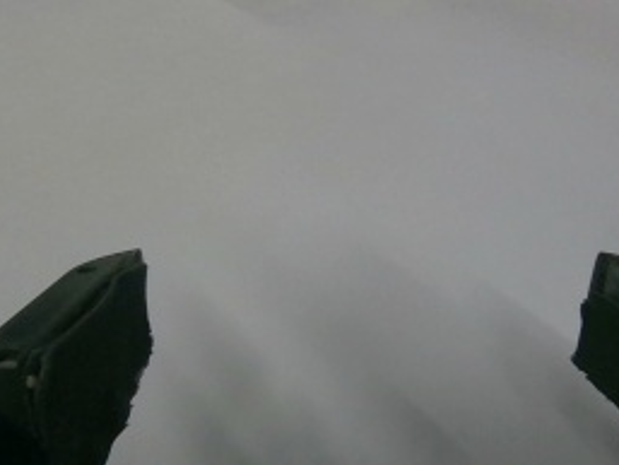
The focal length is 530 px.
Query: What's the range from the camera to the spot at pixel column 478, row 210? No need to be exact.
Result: 173 mm.
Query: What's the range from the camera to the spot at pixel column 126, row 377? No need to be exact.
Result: 82 mm.
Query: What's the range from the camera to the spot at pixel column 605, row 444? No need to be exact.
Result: 122 mm.
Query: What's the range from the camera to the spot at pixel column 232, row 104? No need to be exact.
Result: 216 mm.
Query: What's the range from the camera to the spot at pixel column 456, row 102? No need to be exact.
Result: 212 mm.
